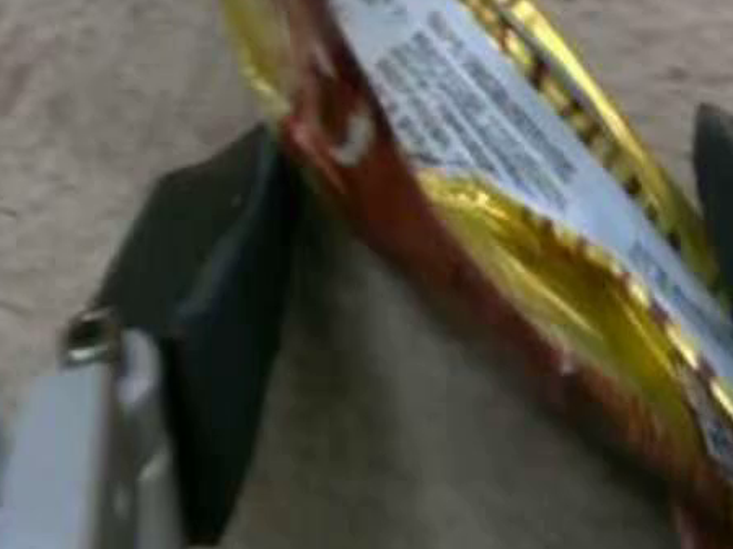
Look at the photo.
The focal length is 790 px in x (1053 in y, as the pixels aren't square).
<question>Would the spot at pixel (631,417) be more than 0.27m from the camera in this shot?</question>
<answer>No</answer>
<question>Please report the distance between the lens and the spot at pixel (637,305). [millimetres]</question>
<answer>The spot at pixel (637,305) appears at a camera distance of 110mm.</answer>
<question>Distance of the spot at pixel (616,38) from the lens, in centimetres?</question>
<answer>The z-distance from the camera to the spot at pixel (616,38) is 14.6cm.</answer>
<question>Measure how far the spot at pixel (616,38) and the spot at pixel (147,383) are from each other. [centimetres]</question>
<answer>A straight line from the spot at pixel (616,38) to the spot at pixel (147,383) would be 10.2cm long.</answer>
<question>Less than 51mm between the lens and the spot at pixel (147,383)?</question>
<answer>No</answer>
